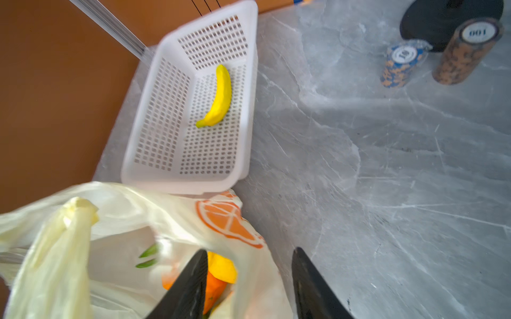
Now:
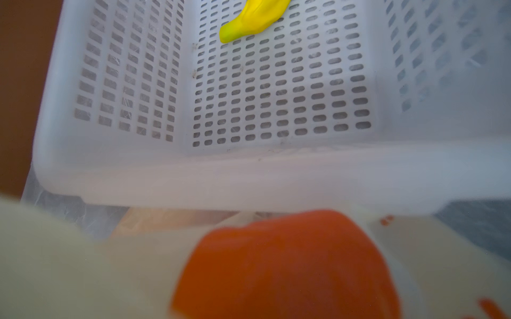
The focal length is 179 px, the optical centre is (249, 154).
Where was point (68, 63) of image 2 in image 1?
[134, 142]
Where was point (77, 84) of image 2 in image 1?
[136, 150]
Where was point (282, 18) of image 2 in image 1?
[223, 120]
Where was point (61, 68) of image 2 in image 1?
[132, 144]
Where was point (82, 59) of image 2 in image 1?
[139, 140]
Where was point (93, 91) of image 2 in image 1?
[141, 151]
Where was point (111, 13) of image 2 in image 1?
[151, 120]
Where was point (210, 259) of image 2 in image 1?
moved
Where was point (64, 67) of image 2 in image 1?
[133, 143]
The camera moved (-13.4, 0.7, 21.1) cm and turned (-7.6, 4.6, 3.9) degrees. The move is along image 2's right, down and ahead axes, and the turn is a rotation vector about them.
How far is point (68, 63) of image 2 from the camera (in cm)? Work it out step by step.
Same point in image 1: (134, 142)
Lens distortion: small, but non-square pixels can throw off triangulation
Estimated depth: about 12.7 cm
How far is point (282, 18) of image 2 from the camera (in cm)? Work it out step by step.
Same point in image 1: (223, 120)
Lens distortion: small, but non-square pixels can throw off triangulation
Estimated depth: about 18.4 cm
